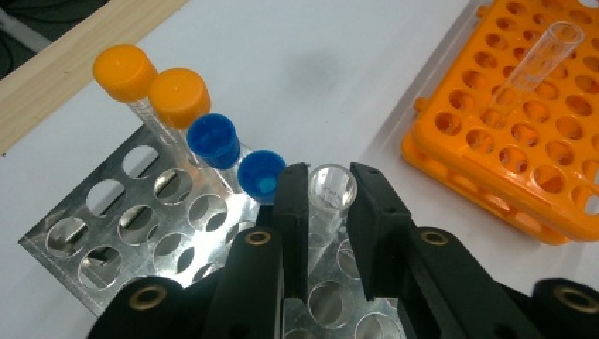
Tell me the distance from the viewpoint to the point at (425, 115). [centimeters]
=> 20.1 cm.
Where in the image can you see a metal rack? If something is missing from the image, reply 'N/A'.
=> (106, 233)
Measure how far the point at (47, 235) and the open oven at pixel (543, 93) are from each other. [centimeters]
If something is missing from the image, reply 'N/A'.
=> N/A
